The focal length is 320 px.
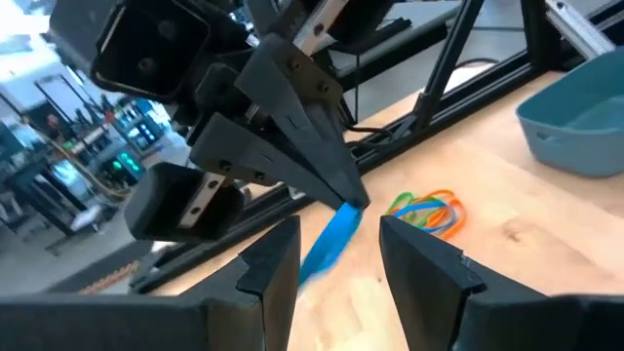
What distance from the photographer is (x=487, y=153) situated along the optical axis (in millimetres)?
398

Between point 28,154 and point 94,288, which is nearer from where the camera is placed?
point 94,288

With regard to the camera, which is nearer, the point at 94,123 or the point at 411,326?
the point at 411,326

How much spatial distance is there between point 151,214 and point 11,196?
4474 millimetres

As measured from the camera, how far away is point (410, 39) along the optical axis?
2.531 feet

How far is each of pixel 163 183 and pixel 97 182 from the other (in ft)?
13.73

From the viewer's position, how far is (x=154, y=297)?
35mm

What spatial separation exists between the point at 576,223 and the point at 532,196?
0.161ft

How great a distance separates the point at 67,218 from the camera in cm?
344.9

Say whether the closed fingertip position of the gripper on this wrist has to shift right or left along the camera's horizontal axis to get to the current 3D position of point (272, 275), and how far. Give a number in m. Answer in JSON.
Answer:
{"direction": "left", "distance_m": 0.019}

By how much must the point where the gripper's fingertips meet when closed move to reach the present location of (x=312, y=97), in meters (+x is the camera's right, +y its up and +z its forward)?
(-0.011, 0.061, 0.054)

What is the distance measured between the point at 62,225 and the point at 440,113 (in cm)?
416.3

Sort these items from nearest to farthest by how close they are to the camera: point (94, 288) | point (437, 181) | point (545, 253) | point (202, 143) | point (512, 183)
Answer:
1. point (202, 143)
2. point (545, 253)
3. point (512, 183)
4. point (437, 181)
5. point (94, 288)

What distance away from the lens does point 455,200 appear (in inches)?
13.95

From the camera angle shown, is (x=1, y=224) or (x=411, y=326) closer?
(x=411, y=326)

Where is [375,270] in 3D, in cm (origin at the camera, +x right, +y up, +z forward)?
(6.5, -9.7, 33.2)

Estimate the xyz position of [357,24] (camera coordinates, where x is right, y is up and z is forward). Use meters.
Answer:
(0.024, 0.085, 0.174)

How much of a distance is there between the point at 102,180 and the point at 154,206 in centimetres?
423.1

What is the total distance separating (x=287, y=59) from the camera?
0.14 meters

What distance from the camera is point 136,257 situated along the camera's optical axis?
8.119ft

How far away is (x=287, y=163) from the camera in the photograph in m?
0.14

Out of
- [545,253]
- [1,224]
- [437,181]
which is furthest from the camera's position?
[1,224]

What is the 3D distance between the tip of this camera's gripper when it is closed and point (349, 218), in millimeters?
11

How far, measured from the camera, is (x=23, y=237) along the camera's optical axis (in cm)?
413.1

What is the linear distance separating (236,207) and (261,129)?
0.06 m

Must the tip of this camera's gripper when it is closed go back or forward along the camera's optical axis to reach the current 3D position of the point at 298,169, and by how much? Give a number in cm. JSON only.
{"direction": "forward", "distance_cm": 2.7}

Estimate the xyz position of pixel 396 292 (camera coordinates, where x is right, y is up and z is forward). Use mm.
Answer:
(24, -33, 93)
